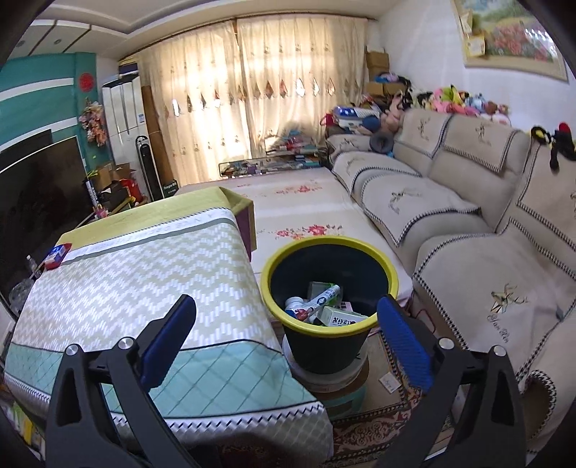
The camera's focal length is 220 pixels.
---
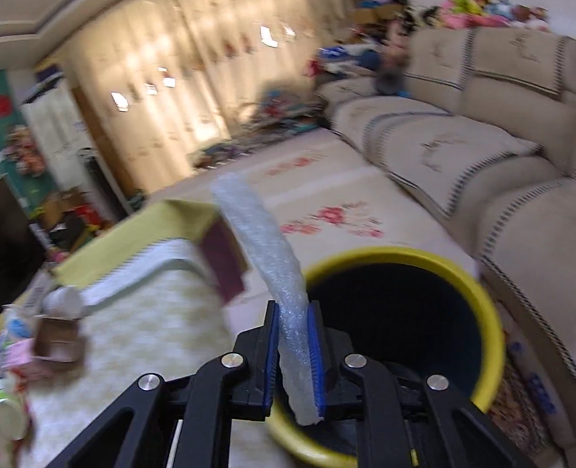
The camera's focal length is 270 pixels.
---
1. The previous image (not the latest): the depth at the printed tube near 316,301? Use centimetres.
about 40.6 centimetres
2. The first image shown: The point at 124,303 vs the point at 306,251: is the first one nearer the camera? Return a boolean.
true
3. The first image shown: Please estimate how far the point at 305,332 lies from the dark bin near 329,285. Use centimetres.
about 20.5 centimetres
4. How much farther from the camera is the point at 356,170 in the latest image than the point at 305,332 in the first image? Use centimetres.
119.0 centimetres
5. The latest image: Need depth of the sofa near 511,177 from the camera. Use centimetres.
about 61.4 centimetres
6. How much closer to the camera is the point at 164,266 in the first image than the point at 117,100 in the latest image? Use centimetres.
174.2 centimetres
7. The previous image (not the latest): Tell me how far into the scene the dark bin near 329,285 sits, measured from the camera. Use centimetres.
about 46.9 centimetres
